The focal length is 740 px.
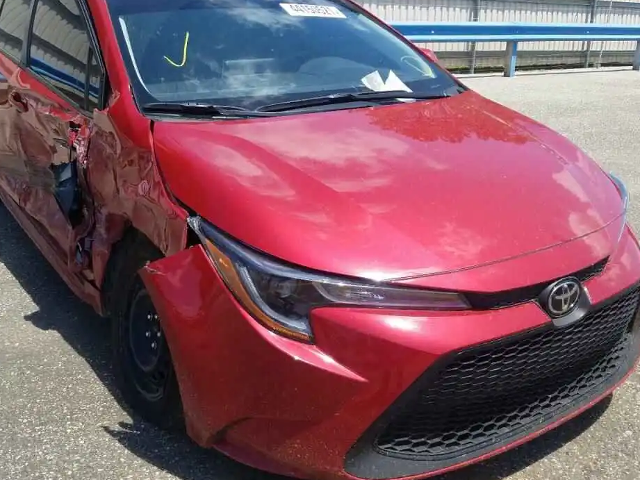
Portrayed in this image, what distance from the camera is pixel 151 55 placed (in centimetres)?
303

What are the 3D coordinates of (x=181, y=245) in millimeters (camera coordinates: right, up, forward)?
(-430, -17, 2287)

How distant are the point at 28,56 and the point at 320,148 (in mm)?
2088

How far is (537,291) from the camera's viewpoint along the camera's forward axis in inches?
85.6

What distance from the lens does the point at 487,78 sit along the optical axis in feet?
43.4

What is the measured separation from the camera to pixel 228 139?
259cm

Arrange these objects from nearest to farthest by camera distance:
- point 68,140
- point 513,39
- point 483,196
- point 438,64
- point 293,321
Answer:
point 293,321 < point 483,196 < point 68,140 < point 438,64 < point 513,39

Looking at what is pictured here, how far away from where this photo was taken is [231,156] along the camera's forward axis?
246 cm

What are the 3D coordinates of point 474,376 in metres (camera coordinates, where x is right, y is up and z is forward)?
(0.44, -0.39, 2.13)

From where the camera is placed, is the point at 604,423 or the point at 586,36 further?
the point at 586,36

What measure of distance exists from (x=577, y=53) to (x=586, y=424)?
1543cm

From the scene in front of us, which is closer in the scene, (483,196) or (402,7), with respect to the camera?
(483,196)

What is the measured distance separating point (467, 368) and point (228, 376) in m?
0.68

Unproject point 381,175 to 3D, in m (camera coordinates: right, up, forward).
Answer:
(0.20, 0.21, 2.46)

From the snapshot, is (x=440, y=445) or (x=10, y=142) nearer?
(x=440, y=445)

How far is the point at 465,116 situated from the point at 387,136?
1.74 feet

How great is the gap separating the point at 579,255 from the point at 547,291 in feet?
0.68

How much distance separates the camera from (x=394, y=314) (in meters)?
2.04

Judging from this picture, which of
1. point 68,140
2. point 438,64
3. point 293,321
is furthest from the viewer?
point 438,64

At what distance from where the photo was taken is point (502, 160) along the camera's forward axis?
2706 millimetres

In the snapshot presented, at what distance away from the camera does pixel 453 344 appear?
2029 millimetres

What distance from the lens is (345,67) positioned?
3360 millimetres

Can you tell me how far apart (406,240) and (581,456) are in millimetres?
1125
